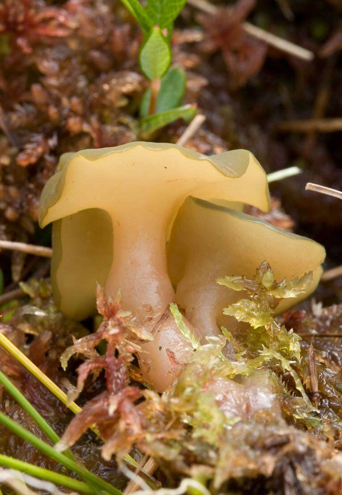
What distance is the mushroom stem near (147, 294) from the camera at? I need it in cm.
Answer:
around 9.2 cm
Distance of the thin twig near (313, 375) from camera < 6 cm? Return a boolean.
Answer:
false
What is the depth value of the dried stick near (191, 129)? I need it in cm.
Answer:
around 11.8 cm
Estimate the distance between the camera and the plant stem near (154, 95). I need it in cm.
Answer:
around 11.3 cm
How far away from the viewer does the point at (168, 352) sit? I need it in cm.
Answer:
around 8.7 cm
the depth at the point at (221, 236)? I need it in cm.
Answer:
around 9.3 cm
Distance of the point at (19, 321) from the lens? I need it in cm.
Answer:
around 10.1 cm
What is the Euclidean distance between the mushroom stem near (147, 294) and the plant stem near (154, 95)? I need it in cm.
Answer:
around 3.5 cm
